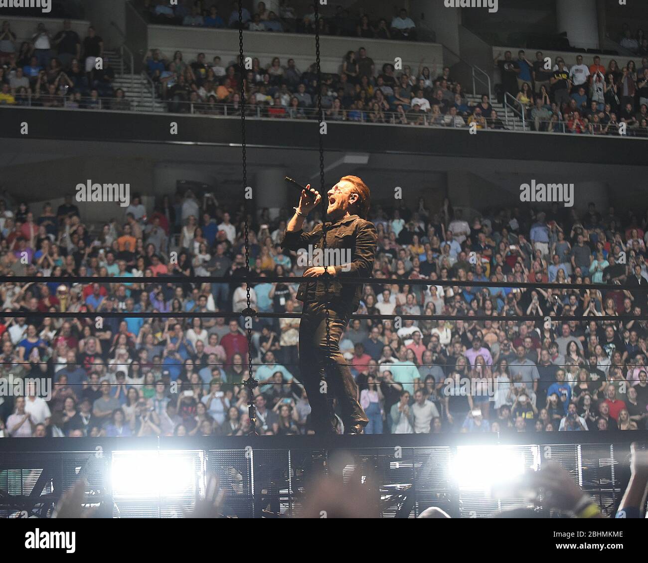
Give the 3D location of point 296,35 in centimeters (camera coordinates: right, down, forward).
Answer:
(-42, -370, 1355)

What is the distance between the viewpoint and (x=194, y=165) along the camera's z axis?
13250 millimetres

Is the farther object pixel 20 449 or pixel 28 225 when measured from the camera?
pixel 28 225

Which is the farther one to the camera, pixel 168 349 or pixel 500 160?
pixel 500 160

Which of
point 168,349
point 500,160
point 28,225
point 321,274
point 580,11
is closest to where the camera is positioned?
point 321,274

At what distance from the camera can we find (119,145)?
12.1m

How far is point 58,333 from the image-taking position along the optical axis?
25.8 feet

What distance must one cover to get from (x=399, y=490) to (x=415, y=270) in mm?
6456

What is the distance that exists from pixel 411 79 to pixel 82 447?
32.5ft

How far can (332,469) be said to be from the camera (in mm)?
3809

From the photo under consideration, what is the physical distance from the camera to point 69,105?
1103 centimetres

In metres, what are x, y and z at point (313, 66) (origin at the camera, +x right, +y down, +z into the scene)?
(-0.15, -2.92, 12.23)

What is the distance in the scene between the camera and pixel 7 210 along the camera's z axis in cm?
1005

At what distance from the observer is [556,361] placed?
342 inches

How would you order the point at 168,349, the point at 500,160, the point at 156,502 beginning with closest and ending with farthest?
the point at 156,502
the point at 168,349
the point at 500,160

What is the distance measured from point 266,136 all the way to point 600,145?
487 centimetres

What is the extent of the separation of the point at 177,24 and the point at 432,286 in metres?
6.12

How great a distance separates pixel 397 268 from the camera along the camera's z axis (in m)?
9.85

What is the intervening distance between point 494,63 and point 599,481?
1151 centimetres

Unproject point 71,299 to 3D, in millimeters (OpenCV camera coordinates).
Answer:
(-2365, 170, 8445)

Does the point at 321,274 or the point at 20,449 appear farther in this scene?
the point at 321,274

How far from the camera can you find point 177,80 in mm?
11594

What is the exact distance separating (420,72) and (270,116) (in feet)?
8.52
